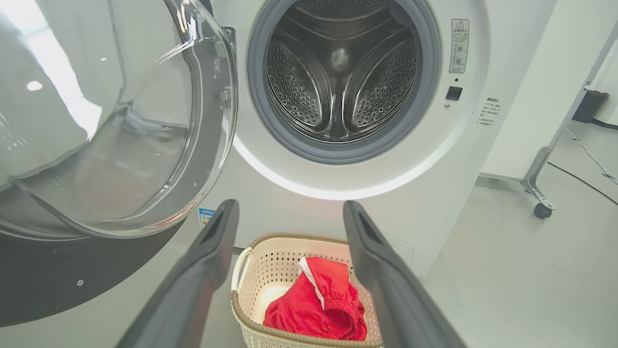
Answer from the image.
depth of the point at column 313, row 149
No need to be exact.
=> around 517 millimeters
How far does the camera sit from the point at column 325, row 316? No need to be exact.
=> around 490 millimeters
is the point at column 316, row 309 nearer to camera compared to the point at column 580, row 258
=> yes
When you look at this photo, can you tell me which of the two, the point at column 212, row 27 or the point at column 454, row 66, is positioned farther away from the camera that took it?
=> the point at column 454, row 66
Give me the depth of the point at column 509, row 63. No need to be exact.
=> around 397 millimeters
how far is it the point at column 454, row 66 to the point at column 212, row 27
No need to be exact.
=> around 360 millimeters
What's the 3D distance the point at column 509, row 63 to the point at column 313, row 149? No need to be exact.
=> around 332 millimeters
